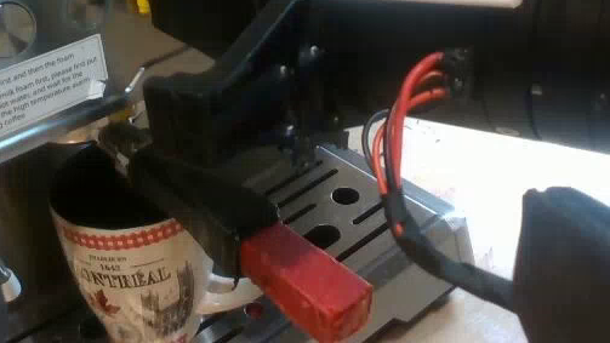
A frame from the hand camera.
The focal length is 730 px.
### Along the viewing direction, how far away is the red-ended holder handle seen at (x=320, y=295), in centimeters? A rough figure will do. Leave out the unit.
24

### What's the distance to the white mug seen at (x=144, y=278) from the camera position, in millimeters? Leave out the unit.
345

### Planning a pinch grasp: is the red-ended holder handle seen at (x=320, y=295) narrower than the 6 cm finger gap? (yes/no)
Yes.

